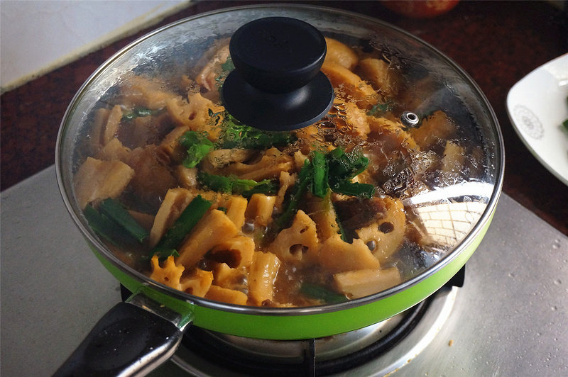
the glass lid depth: 47.7cm.
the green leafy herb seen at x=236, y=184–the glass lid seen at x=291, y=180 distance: 3.5cm.
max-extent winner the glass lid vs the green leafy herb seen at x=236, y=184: The glass lid.
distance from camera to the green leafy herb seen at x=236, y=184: 47.6cm.
